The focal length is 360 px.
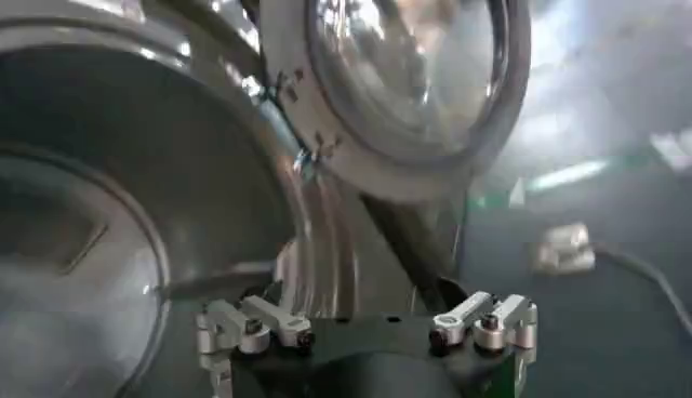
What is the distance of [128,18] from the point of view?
384 mm

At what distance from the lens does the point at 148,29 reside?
402 mm

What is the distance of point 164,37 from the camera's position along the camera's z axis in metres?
0.418

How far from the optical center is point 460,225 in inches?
45.21
